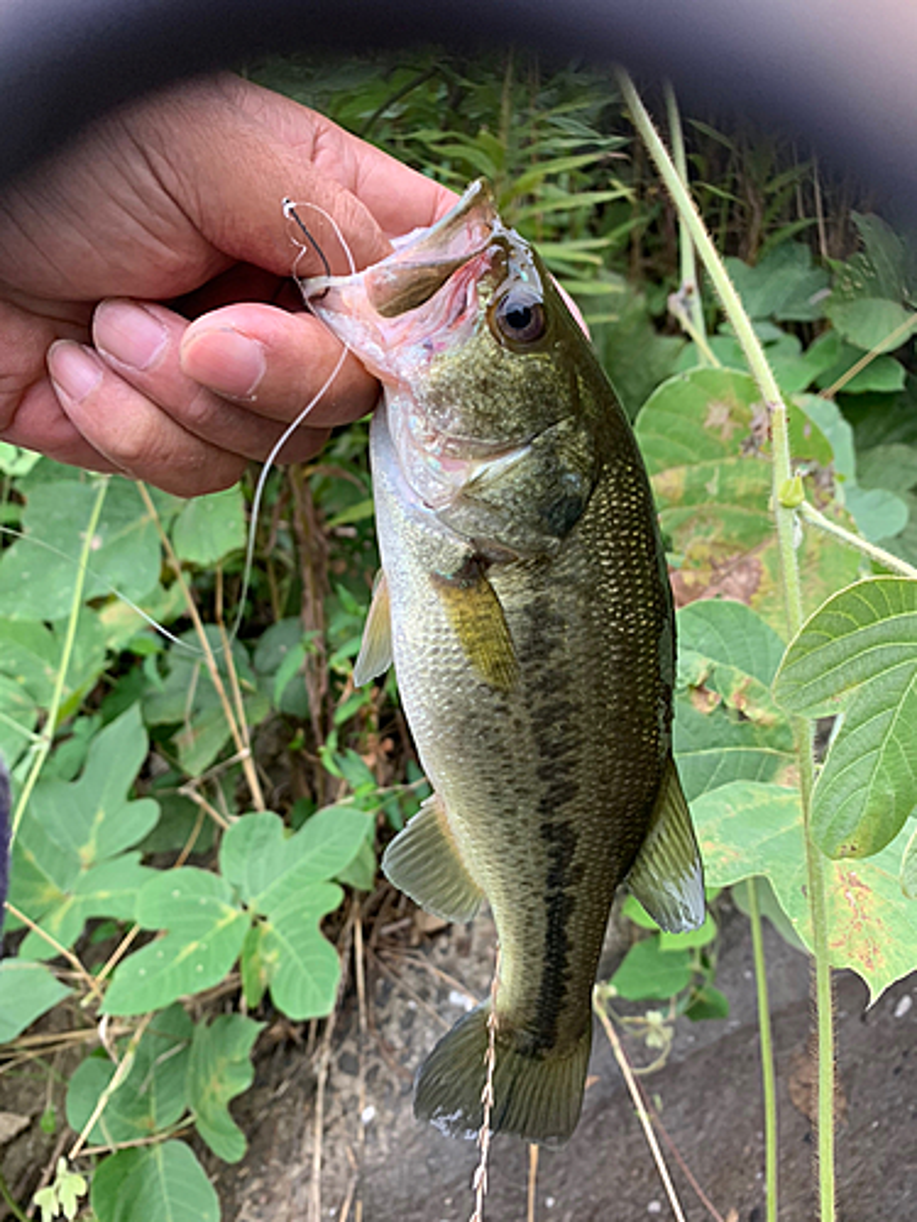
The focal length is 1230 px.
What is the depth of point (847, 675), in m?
0.274
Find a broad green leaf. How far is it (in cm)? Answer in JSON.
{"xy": [729, 492], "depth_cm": 41.6}
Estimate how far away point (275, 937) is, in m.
0.422
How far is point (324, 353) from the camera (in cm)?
29.2
